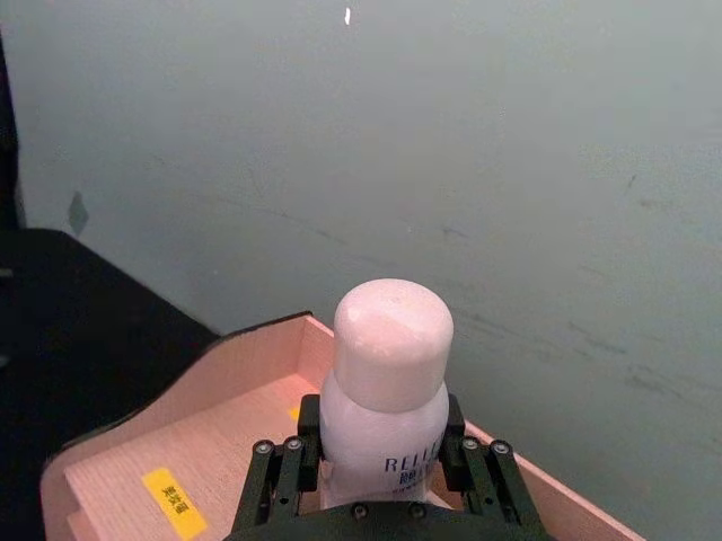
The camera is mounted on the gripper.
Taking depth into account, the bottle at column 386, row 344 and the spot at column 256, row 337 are nine inches apart.
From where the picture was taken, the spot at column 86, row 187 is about twenty-seven inches away.
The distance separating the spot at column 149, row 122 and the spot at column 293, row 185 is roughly ten inches.
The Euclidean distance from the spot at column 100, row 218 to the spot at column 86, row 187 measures two inches.
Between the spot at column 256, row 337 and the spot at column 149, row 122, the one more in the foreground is the spot at column 256, row 337.
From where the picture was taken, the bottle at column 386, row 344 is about five inches away.
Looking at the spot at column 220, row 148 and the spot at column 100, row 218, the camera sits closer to the spot at column 220, row 148.
